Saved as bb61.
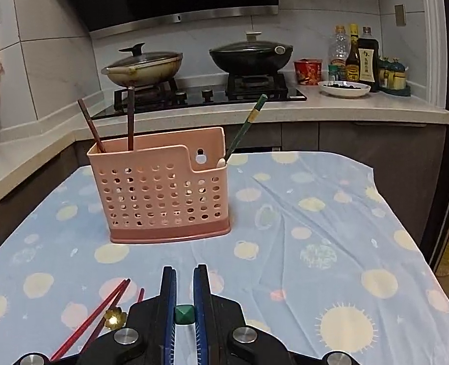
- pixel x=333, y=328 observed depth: 28.3 cm.
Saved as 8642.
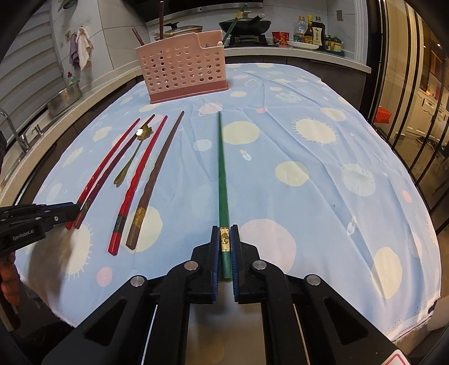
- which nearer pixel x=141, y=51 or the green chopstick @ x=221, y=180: The green chopstick @ x=221, y=180.
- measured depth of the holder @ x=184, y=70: 29.8 cm.
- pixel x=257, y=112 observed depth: 25.3 cm.
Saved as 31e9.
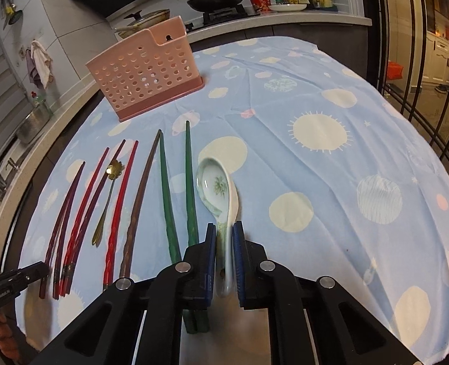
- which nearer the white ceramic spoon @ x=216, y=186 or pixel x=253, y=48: The white ceramic spoon @ x=216, y=186.
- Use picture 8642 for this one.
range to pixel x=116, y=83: 58.3 cm.
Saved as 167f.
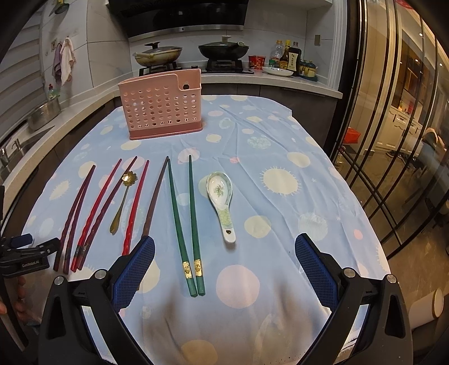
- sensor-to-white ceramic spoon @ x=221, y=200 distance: 24.6 cm.
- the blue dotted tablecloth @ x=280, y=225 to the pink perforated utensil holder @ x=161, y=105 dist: 33.3 cm.
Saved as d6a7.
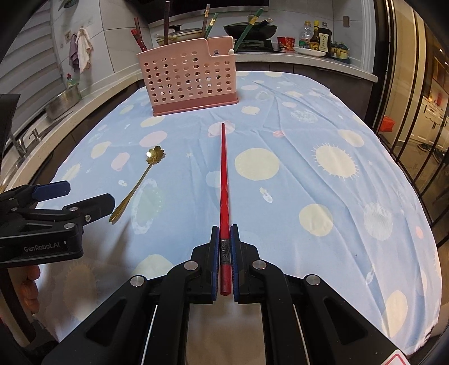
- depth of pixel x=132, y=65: 78.9 cm.
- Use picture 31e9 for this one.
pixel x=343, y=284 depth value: 9.7 cm.
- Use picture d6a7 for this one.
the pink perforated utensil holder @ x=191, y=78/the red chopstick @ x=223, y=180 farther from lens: The pink perforated utensil holder.
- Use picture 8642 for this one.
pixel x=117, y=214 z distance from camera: 15.3 cm.
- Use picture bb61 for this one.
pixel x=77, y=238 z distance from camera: 45.1 cm.
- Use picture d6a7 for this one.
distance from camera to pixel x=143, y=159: 22.9 cm.
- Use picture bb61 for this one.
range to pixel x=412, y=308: 28.8 cm.
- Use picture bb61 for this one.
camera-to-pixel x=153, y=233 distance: 43.6 cm.
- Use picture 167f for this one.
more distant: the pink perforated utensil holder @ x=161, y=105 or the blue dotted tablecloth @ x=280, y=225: The pink perforated utensil holder.
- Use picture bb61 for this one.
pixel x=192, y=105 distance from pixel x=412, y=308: 87.9 cm.
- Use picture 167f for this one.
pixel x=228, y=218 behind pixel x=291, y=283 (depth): 4.3 cm.
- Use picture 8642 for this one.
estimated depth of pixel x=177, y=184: 17.0 cm.
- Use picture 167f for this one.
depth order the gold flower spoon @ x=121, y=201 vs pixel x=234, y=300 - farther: The gold flower spoon @ x=121, y=201.
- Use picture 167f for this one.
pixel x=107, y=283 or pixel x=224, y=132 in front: Pixel x=107, y=283.
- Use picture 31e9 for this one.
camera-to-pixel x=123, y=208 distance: 19.1 cm.
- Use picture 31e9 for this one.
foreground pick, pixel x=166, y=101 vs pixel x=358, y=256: Pixel x=358, y=256.
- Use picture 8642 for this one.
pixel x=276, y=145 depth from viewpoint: 19.5 cm.
